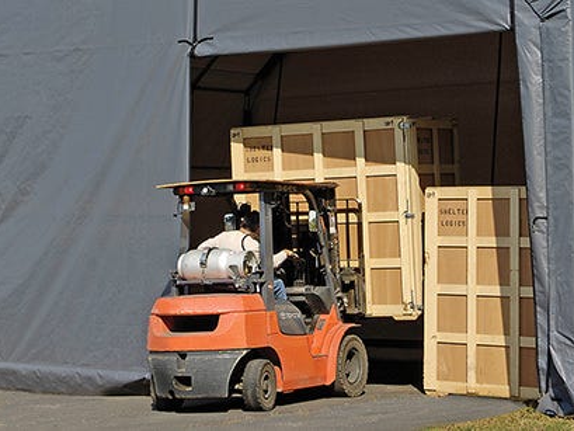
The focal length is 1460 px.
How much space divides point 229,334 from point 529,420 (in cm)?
273

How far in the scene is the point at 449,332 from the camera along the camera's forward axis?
557 inches

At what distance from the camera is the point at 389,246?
15.2 metres

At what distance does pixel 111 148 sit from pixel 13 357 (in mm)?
2576

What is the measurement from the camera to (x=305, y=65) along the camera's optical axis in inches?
730

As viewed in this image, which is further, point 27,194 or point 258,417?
point 27,194

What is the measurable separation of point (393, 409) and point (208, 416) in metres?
1.68

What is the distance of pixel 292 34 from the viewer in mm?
14530

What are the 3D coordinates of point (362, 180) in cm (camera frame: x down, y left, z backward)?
(-37, -80, -1538)

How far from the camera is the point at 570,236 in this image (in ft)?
41.3

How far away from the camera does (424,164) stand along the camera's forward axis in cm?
1550

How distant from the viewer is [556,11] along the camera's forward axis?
41.9ft

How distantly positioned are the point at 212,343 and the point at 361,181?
316 cm

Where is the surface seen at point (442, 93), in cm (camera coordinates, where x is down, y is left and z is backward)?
(-146, -186, -1744)

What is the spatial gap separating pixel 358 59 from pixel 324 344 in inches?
203

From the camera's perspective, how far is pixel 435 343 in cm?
1420

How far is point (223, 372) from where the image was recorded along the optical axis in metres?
12.9

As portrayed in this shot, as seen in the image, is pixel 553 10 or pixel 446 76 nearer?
pixel 553 10

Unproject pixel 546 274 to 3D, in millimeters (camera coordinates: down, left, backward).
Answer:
(517, -2276, -12716)

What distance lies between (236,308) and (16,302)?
3995mm

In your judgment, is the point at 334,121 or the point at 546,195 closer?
the point at 546,195
